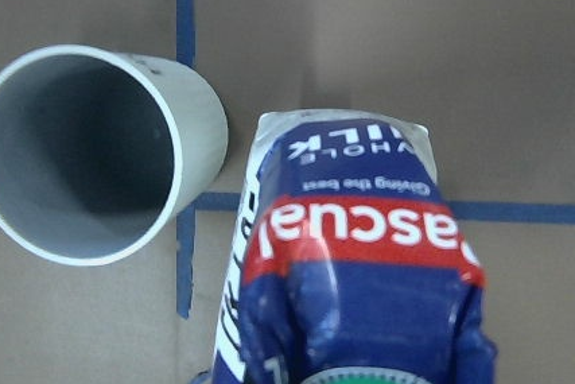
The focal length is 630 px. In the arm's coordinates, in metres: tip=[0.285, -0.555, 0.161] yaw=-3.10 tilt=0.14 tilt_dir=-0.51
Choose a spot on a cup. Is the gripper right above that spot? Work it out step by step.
Cup: at (88, 144)
Where the gripper would land: (348, 236)
Error right in the image ≈ -0.133 m
Error up in the image ≈ 0.051 m
Image right, in the arm's axes = (cos(yaw), sin(yaw)) = (cos(-3.10), sin(-3.10)) = (-0.999, -0.042)
Image up, in the arm's axes = (-sin(yaw), cos(yaw)) = (0.042, -0.999)
Move = error right × image right + error up × image up = -0.133 × (-0.999, -0.042) + 0.051 × (0.042, -0.999) = (0.135, -0.045) m
Target = tip + move = (0.285, -0.555) + (0.135, -0.045) = (0.420, -0.600) m
Distance to move = √(0.135² + (-0.045)²) = 0.142 m
Lined up (within 0.02 m)? 0.142 ≥ 0.02, so no
